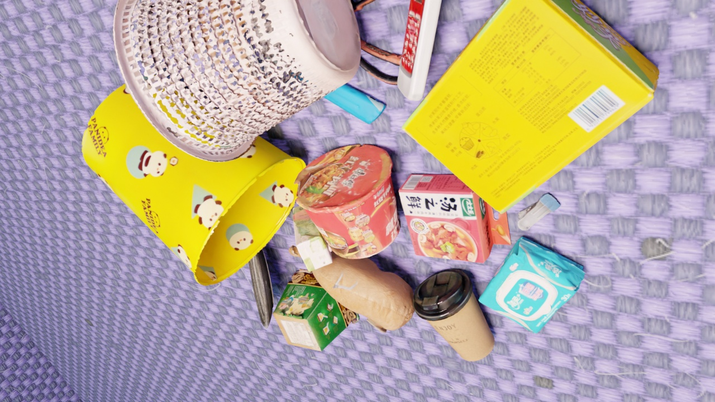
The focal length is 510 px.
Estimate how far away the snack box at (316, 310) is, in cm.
92.4
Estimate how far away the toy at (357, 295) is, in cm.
79.7
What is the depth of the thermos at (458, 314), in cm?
76.3
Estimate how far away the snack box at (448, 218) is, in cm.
68.3
